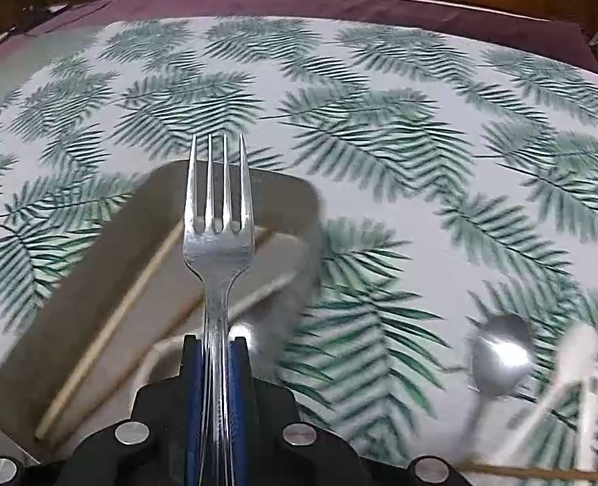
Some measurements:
Prompt: What is the distance between the camera and the spot at <487, 301> in cm? Just the number.
Response: 25.8

Prompt: What is the distance between the camera and the spot at <115, 34> in cm? Just the number.
Response: 67.3

Prompt: What is the distance between the camera and the spot at <27, 300> in cm? Just the number.
Response: 27.4

Prompt: What is the distance between the camera and the spot at <108, 154> in cm? Just the number.
Response: 39.5

Prompt: What is the distance between the camera and the spot at <175, 417> in cm? Just the number.
Response: 8.2

Prompt: What is the distance between the camera and the spot at <36, 10> in cm? Just the number.
Response: 142.9

Prompt: In this picture, how far from the camera is the spot at <177, 440> in cm? Just the number.
Response: 7.6

